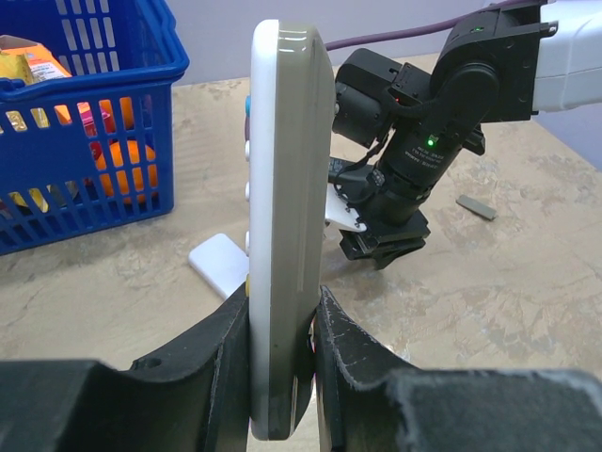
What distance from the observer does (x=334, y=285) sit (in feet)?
1.42

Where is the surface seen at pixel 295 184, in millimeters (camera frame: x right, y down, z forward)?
(-3, -11, 90)

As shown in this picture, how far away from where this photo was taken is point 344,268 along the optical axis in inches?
17.73

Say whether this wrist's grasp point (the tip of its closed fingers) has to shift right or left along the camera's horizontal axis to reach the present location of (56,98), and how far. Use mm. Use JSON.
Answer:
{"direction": "left", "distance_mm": 182}

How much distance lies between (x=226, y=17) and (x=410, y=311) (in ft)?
1.75

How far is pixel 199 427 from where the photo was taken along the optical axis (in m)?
0.06

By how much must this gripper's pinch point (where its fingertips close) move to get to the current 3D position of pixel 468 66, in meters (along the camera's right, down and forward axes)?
(0.113, -0.130, 0.087)

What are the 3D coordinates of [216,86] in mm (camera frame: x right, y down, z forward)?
(-162, -256, 654)

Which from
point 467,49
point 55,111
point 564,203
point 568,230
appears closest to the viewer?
point 467,49

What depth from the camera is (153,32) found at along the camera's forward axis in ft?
1.14

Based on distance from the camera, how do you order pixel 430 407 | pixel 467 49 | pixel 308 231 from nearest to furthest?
pixel 430 407
pixel 308 231
pixel 467 49

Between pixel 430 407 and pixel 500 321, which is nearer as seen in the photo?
pixel 430 407

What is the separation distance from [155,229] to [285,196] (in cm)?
39.8

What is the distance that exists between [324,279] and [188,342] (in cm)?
35.6

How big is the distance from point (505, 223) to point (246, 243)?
381 mm

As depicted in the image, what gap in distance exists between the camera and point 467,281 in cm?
46.5

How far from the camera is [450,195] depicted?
22.09 inches

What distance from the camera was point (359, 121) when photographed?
0.984 ft

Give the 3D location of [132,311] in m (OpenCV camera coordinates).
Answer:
(-0.182, 0.085, 0.379)

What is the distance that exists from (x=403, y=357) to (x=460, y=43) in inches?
11.82

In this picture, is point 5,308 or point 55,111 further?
point 5,308

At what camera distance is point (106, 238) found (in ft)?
1.40

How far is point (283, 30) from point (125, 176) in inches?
14.38

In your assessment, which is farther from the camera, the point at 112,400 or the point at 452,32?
the point at 452,32

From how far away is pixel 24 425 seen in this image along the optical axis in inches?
1.16

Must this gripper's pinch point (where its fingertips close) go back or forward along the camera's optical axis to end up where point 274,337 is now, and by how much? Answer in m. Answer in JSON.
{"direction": "back", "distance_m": 0.043}

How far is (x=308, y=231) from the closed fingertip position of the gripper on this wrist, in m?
0.06
